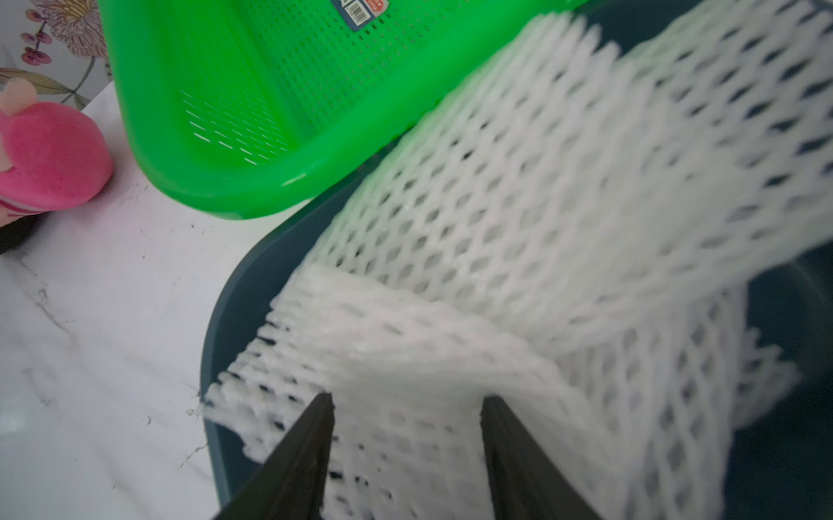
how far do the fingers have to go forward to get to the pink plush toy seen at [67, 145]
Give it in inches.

About 7.2 in

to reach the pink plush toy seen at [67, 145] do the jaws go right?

No

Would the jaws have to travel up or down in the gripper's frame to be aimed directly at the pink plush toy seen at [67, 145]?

Up

